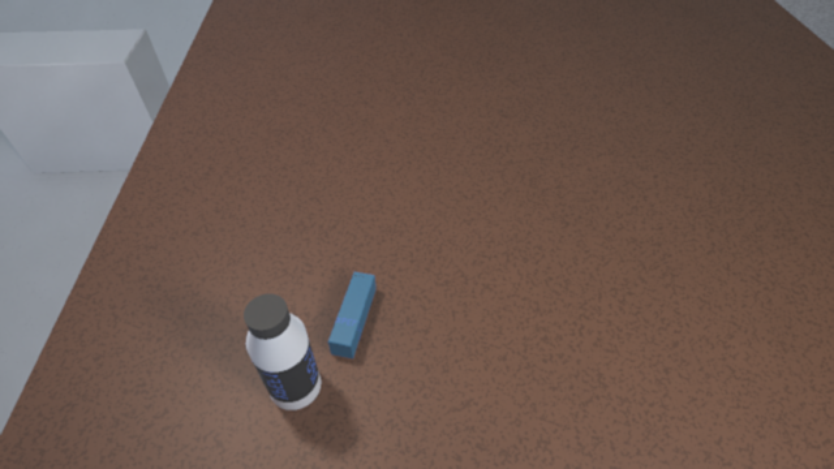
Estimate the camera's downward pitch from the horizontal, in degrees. Around 48 degrees
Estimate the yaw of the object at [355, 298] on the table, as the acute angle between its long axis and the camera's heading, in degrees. Around 12 degrees
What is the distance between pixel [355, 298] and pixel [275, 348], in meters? Around 0.12 m
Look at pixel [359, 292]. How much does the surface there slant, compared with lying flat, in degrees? Around 1 degree
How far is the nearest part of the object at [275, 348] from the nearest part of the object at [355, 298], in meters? Around 0.02 m
